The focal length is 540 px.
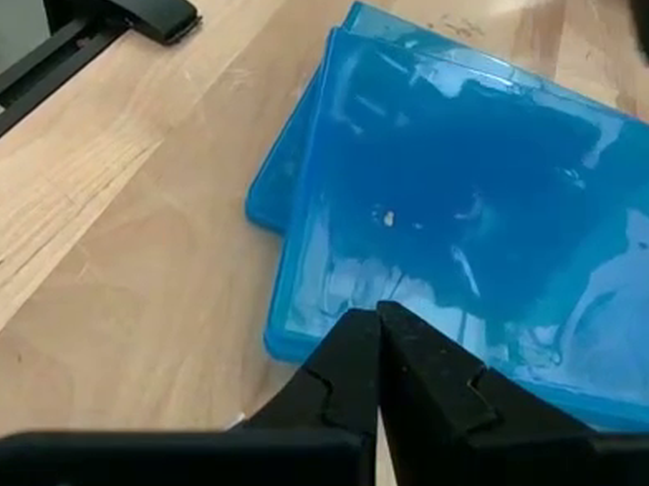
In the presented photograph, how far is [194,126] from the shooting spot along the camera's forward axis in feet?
0.659

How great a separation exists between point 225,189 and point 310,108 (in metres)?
0.049

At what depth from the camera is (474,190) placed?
0.204 meters

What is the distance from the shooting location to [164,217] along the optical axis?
176mm

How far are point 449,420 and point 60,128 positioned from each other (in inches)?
6.83

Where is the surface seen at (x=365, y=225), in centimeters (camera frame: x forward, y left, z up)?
(18.3, -1.4, 0.6)

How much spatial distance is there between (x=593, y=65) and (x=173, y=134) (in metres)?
0.239

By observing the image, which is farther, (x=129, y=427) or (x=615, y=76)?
(x=615, y=76)

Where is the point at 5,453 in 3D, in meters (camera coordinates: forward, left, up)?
(0.036, 0.021, -0.014)

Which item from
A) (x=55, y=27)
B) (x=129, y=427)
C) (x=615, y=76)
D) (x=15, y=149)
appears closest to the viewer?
(x=129, y=427)

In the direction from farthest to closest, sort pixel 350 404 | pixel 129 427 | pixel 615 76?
pixel 615 76
pixel 129 427
pixel 350 404

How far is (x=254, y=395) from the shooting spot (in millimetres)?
152

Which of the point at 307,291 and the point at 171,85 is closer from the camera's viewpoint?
the point at 307,291

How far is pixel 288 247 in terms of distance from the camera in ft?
0.548

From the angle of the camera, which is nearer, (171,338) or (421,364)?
(421,364)

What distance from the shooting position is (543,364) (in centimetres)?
17.4

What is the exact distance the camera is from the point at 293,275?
16.4 centimetres

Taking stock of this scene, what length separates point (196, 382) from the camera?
15.0 centimetres

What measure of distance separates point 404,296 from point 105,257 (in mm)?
93

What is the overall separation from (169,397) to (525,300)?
12.0cm

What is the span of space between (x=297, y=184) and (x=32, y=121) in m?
0.095

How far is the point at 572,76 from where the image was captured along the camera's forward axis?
0.940 feet

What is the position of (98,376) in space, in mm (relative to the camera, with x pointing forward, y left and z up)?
(145, 60, -36)
